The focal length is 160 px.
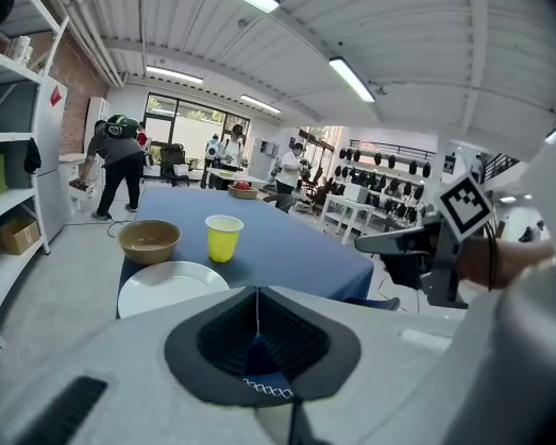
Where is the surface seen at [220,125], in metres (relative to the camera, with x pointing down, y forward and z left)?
(-3.136, 4.424, 1.806)

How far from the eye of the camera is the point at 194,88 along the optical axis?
335.4 centimetres

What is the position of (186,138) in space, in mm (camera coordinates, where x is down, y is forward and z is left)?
(-2588, 4055, 2784)

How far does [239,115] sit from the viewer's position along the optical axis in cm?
459.6

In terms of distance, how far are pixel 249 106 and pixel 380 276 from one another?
576.1cm

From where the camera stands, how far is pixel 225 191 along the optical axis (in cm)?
89.4

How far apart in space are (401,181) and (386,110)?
1.656 meters

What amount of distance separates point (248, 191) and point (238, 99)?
16.633ft

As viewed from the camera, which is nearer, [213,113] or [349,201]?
[349,201]

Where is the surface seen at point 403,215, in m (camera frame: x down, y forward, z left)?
(-0.103, 2.811, -2.479)

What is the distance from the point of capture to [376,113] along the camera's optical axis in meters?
2.920

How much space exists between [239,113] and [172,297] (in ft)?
19.284

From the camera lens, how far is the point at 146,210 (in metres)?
0.400

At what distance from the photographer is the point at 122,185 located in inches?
100.16

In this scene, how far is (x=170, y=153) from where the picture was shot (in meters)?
2.825

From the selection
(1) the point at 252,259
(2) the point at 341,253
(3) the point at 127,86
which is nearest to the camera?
(1) the point at 252,259

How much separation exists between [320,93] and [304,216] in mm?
2917

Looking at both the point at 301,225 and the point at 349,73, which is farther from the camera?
the point at 349,73

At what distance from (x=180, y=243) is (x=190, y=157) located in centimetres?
519.0

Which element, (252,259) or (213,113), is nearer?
(252,259)

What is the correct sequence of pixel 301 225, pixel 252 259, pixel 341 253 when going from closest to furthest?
pixel 252 259
pixel 341 253
pixel 301 225

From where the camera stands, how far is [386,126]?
322.2 cm

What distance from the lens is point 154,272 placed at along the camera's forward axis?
0.682ft
